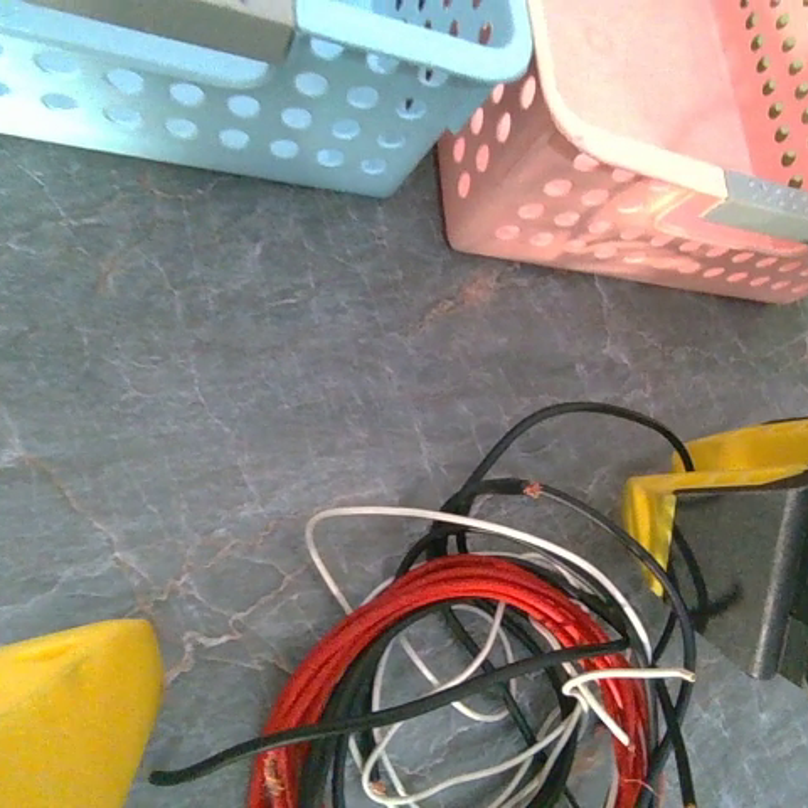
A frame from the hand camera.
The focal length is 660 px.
What movement along the gripper's own three axes takes its tips to the light blue perforated plastic basket at pixel (376,74)?
=> left 2.8 centimeters / up 7.5 centimeters / forward 12.3 centimeters
So is the pink basket at pixel (721,147) left of the fingers, or right of them?
=> right
How far up or down in the gripper frame must the TCP shift to be aligned with the pink basket at pixel (721,147)?
=> up 4.3 centimeters
